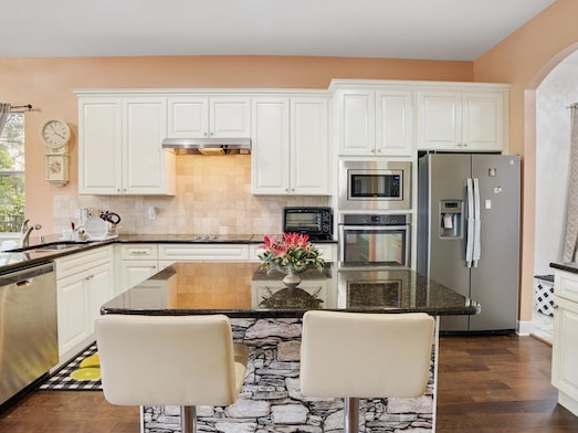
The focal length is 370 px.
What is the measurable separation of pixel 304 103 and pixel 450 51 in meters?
1.76

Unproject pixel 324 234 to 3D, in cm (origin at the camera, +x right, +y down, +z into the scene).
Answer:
(37, 19, 391)

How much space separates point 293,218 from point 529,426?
257 cm

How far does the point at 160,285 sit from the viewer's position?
1802mm

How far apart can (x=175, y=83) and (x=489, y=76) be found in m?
3.53

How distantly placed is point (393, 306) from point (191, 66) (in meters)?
3.79

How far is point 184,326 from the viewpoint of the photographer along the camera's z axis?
3.99 feet

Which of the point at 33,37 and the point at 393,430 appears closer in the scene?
the point at 393,430

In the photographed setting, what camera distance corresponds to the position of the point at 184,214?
430 centimetres

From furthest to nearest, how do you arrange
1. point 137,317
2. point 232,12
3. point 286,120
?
point 286,120 → point 232,12 → point 137,317

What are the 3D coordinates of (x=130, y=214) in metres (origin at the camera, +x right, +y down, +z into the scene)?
(-1.83, -0.02, 4.26)

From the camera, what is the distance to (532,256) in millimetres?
3673

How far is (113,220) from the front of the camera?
13.7 feet

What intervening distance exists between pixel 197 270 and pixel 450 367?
2134 mm

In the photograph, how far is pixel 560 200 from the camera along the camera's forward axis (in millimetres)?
4318

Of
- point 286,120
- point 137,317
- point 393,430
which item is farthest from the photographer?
point 286,120

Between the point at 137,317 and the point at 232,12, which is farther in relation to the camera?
the point at 232,12

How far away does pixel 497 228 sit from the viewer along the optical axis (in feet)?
11.8

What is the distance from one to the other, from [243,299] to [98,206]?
339 cm

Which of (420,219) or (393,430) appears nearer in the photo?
(393,430)

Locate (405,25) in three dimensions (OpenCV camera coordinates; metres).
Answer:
(1.11, -1.82, 3.53)

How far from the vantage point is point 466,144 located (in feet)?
12.5

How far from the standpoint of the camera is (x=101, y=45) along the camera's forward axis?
3.91 m
